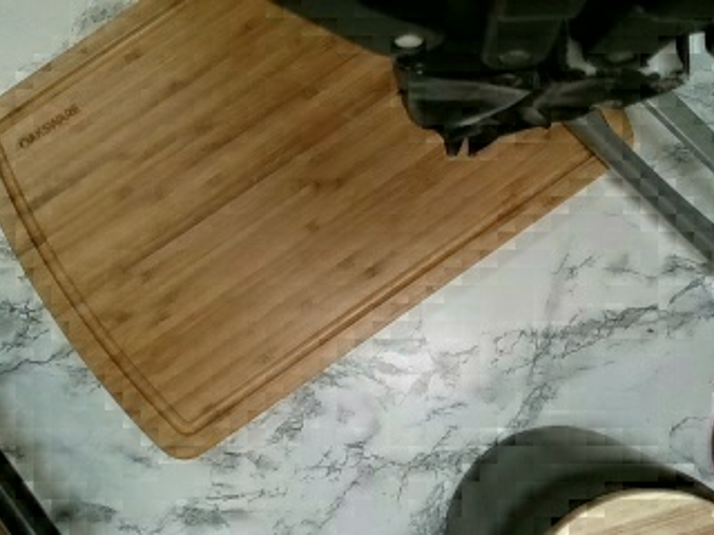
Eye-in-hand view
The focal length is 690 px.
Camera distance of the marble counter at (565, 335), in cm?
about 49.5 cm
does the bamboo cutting board at (262, 210) sit further than 30 cm away from the lens
(Y/N)
Y
From this vantage point, how far off is the surface at (188, 244), in cm?
about 48.7 cm
Checking: how far is the surface at (433, 500) from my camera right now, in cm?
about 48.8 cm
Please give distance of the bamboo cutting board at (262, 210) from the marble counter at (565, 335). Report lengths in cm.
about 23.5 cm
Could you check if the surface at (489, 431) is closer to the camera than 30 cm? (Y/N)
N
Judging from the image, how far is the surface at (18, 290) from the surface at (433, 500), in cm?
about 33.5 cm
